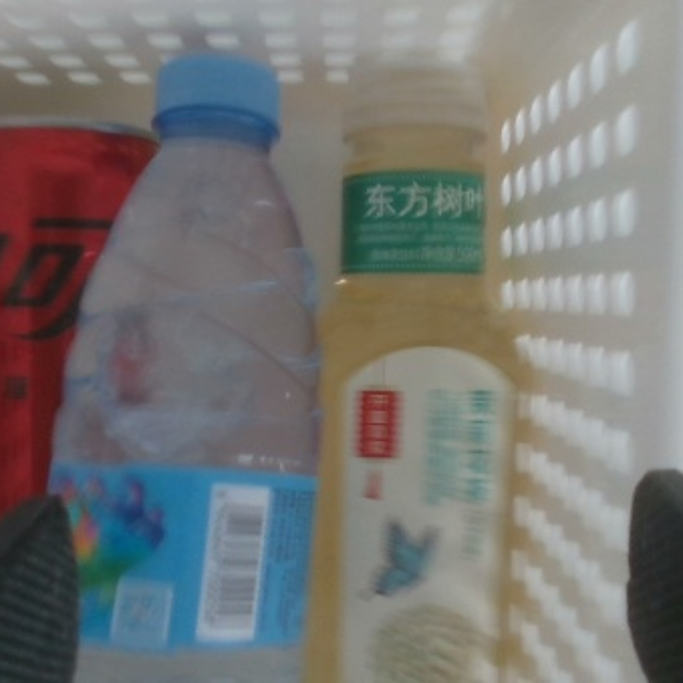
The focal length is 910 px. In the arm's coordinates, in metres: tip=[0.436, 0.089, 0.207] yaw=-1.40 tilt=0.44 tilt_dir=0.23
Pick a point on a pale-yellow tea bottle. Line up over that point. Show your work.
Pale-yellow tea bottle: pixel (422, 401)
Where the gripper would land: (369, 464)
Offset right in the image ≈ 0.015 m
Offset up in the image ≈ 0.015 m
Image right, in the arm's axes = (cos(yaw), sin(yaw)) = (cos(-1.40), sin(-1.40)) = (0.170, -0.985)
Image up, in the arm's axes = (-sin(yaw), cos(yaw)) = (0.985, 0.170)
Move = offset right · image right + offset up · image up = 0.015 · (0.170, -0.985) + 0.015 · (0.985, 0.170) = (0.017, -0.012) m
New position = tip + move = (0.436, 0.089) + (0.017, -0.012) = (0.453, 0.077) m
Length of the move = √(0.017² + (-0.012)²) = 0.021 m
Lined up to begin with (within 0.02 m)? 0.021 ≥ 0.02, so no
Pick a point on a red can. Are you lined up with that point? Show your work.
Red can: pixel (19, 321)
Where the gripper would land: (369, 464)
Offset right in the image ≈ -0.089 m
Offset up in the image ≈ 0.041 m
Image right, in the arm's axes = (cos(yaw), sin(yaw)) = (cos(-1.40), sin(-1.40)) = (0.170, -0.985)
Image up, in the arm's axes = (-sin(yaw), cos(yaw)) = (0.985, 0.170)
Move = offset right · image right + offset up · image up = -0.089 · (0.170, -0.985) + 0.041 · (0.985, 0.170) = (0.025, 0.095) m
New position = tip + move = (0.436, 0.089) + (0.025, 0.095) = (0.461, 0.184) m
Length of the move = √(0.025² + 0.095²) = 0.098 m
Lined up (within 0.02 m)? 0.098 ≥ 0.02, so no
